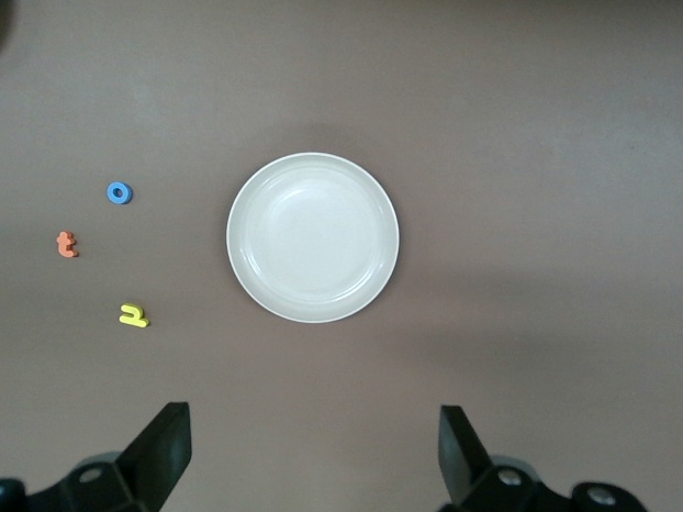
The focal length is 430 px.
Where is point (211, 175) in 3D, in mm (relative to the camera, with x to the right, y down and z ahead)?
(-153, -95, 501)

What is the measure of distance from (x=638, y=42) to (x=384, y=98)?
28.9 cm

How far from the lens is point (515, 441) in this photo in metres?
0.560

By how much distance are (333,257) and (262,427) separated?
0.819ft

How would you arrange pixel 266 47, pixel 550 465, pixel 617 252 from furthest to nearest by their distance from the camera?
1. pixel 550 465
2. pixel 617 252
3. pixel 266 47

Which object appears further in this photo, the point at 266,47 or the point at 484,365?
the point at 484,365

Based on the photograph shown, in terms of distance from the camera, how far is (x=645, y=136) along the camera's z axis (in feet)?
1.600

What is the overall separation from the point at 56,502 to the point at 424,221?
45.2 centimetres

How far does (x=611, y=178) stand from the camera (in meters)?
0.497

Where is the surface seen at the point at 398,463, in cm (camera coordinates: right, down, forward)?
(7.6, 28.0, 56.8)

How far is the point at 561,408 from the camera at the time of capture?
551 millimetres

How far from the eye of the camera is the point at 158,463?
124 mm

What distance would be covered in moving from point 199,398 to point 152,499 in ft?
1.537

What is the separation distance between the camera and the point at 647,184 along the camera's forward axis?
497mm

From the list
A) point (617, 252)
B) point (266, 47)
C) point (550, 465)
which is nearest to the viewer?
point (266, 47)

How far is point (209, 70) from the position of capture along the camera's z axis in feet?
1.572

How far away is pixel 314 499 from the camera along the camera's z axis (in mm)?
579

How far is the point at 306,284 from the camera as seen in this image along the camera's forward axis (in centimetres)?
51.8

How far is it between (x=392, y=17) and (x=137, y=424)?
595 mm

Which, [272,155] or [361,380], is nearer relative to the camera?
[272,155]

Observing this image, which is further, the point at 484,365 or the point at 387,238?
the point at 484,365

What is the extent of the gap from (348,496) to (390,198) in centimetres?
40.8

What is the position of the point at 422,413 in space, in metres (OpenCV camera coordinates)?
(0.106, 0.207, 0.554)
